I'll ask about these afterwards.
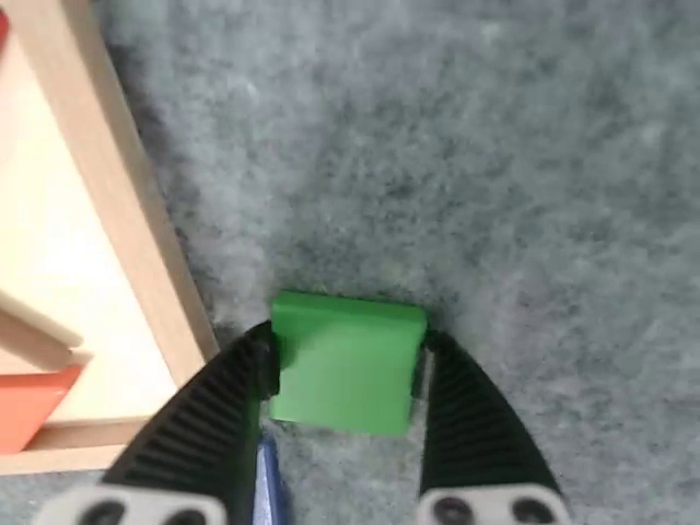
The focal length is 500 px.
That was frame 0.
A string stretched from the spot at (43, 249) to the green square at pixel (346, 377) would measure 0.075 m.
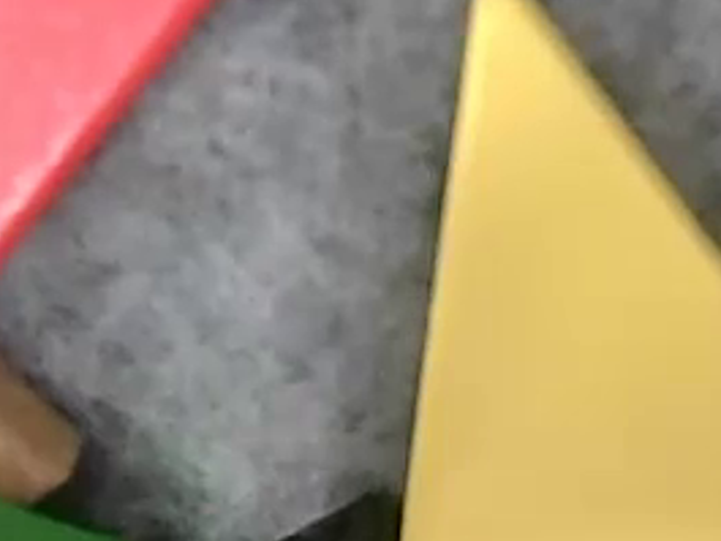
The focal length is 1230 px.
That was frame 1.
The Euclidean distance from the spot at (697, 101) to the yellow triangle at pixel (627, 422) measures 0.027 m.
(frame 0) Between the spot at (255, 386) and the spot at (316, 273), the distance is 0.028 m.
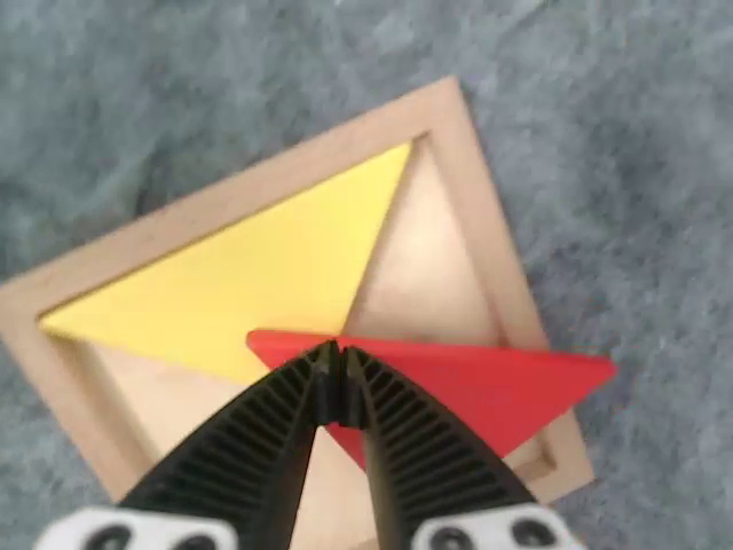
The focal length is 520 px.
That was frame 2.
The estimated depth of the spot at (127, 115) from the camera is 0.128 m.
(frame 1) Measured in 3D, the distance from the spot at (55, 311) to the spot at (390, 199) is 0.032 m.
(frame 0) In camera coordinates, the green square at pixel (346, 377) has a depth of 0.122 m.
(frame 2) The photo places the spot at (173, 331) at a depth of 0.133 m.
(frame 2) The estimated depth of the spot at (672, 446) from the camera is 0.169 m.
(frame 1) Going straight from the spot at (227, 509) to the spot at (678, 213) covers 0.052 m.
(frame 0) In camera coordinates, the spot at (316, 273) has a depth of 0.115 m.
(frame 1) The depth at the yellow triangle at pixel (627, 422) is 0.101 m.
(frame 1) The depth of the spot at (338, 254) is 0.104 m.
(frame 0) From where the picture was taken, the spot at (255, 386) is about 0.105 m away.
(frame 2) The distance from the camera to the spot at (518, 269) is 0.142 m.
